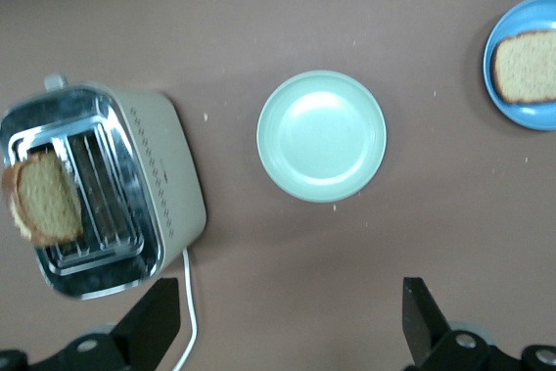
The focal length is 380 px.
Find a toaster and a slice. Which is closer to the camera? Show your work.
Toaster: at (118, 140), depth ≈ 43.2 cm
Slice: at (540, 65), depth ≈ 55.9 cm
Depths: 43.2 < 55.9
Closer to the camera: toaster
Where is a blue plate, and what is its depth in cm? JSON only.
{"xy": [546, 11], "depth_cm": 56.8}
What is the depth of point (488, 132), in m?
0.594
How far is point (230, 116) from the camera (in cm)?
60.8
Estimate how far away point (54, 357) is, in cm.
10.4
